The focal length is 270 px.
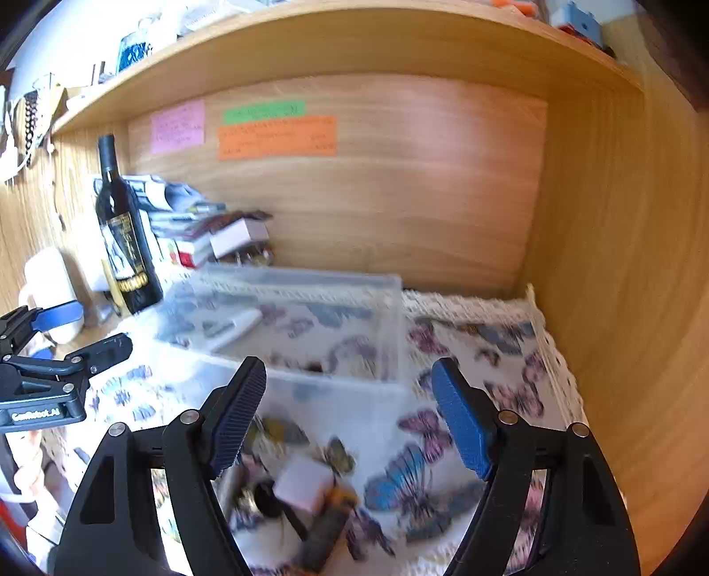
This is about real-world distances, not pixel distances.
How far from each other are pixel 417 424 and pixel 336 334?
14.8 centimetres

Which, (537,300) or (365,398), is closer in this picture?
(365,398)

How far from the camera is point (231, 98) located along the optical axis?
326 mm

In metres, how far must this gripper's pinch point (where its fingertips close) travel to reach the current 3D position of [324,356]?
0.171

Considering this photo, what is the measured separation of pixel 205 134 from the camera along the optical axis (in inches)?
14.34

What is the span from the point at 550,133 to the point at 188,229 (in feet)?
1.772

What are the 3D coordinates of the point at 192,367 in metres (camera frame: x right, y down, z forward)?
(-0.173, 0.081, 0.263)

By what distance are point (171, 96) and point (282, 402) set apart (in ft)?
1.619

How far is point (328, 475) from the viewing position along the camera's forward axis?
5.98 inches

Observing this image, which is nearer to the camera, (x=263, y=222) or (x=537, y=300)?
(x=537, y=300)

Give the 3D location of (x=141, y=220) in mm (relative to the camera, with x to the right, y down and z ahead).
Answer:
(-316, -112, 320)

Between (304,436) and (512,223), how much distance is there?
0.397 metres

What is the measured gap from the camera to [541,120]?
25.9 centimetres

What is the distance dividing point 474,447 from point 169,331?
14.30 inches

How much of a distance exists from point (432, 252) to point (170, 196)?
0.420 m

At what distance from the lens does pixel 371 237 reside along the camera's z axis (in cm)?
41.7

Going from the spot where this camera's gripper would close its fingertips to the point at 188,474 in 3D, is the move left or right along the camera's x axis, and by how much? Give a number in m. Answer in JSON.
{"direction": "left", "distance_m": 0.040}

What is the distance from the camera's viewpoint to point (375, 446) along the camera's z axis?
20.3cm

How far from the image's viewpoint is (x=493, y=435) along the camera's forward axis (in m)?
0.062

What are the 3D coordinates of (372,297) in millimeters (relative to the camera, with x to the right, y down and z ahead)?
(33, 5, 380)

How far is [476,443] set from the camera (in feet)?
0.211

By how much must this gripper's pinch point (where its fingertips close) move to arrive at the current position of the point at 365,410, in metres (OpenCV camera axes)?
(0.015, 0.070, 0.105)

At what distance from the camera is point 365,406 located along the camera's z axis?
0.238m

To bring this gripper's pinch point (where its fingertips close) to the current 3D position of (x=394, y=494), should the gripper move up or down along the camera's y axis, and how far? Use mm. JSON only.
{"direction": "down", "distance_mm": 115}

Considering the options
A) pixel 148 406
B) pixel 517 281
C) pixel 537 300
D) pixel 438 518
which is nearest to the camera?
pixel 438 518

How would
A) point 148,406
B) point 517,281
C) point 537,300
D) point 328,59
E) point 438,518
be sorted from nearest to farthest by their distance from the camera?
point 438,518 → point 148,406 → point 328,59 → point 537,300 → point 517,281

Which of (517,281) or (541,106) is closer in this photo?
(541,106)
